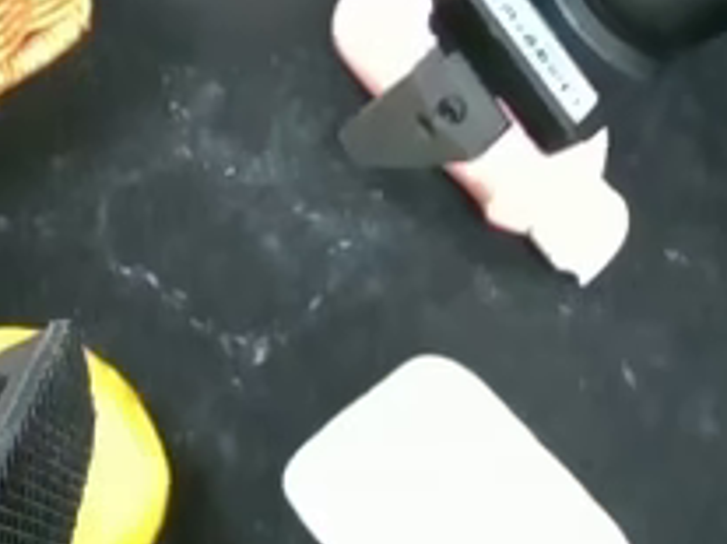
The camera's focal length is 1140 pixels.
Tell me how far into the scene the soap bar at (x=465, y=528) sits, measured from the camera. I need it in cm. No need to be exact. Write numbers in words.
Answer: Twenty-nine centimetres.
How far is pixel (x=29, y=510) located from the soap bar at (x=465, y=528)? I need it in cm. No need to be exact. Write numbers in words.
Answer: Twenty centimetres.
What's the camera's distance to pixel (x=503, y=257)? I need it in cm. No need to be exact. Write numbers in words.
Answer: Thirty-five centimetres.
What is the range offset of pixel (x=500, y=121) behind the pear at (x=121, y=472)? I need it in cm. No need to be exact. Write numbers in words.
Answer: Four centimetres.
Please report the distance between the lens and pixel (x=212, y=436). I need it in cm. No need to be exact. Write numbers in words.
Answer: Thirty centimetres.
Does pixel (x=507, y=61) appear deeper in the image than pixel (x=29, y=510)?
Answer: Yes.
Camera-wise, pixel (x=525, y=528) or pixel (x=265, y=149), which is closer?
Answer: Pixel (x=525, y=528).
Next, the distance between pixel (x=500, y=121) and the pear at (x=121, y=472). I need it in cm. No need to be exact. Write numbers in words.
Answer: Thirteen centimetres.
